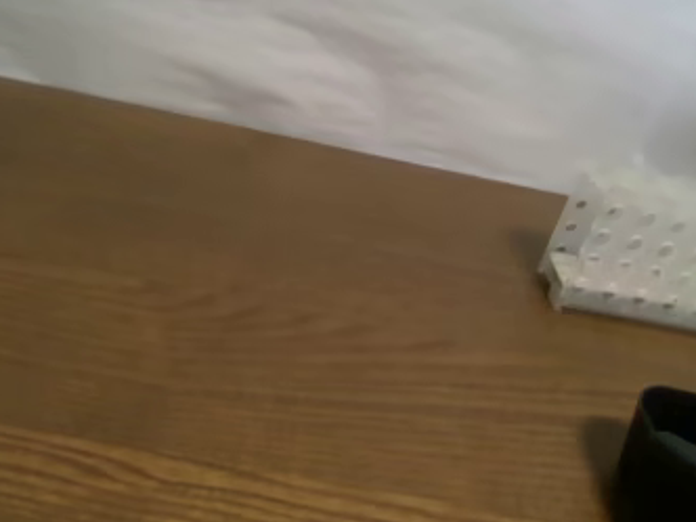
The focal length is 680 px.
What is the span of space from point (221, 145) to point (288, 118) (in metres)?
0.075

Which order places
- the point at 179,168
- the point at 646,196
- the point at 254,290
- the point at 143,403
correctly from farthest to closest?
the point at 179,168 → the point at 646,196 → the point at 254,290 → the point at 143,403

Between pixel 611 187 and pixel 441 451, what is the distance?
0.222m

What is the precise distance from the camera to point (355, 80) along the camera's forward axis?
60.1 centimetres

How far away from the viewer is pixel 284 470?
317 millimetres

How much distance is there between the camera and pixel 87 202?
1.513 ft

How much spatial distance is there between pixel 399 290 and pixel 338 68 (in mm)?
236

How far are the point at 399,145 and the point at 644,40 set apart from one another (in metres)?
0.224

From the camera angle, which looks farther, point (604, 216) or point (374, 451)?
point (604, 216)

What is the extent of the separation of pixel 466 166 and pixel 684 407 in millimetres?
337

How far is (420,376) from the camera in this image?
39.5 cm

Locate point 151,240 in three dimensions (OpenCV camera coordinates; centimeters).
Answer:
(-13.0, -1.4, 44.3)

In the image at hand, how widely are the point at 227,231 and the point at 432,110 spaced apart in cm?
24.6

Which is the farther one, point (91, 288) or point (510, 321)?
point (510, 321)

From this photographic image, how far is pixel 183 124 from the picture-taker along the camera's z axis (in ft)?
1.978

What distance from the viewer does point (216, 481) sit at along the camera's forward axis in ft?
0.994

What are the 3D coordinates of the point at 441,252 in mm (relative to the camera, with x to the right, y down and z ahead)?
(69, -7, 517)

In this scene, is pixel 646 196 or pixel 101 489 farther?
pixel 646 196

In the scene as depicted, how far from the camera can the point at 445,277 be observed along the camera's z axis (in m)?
0.489

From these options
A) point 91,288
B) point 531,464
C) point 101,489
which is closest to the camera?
point 101,489

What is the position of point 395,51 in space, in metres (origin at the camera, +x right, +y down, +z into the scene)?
(0.040, -0.182, 0.587)

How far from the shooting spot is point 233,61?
59.3 centimetres

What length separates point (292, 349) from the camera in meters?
0.388
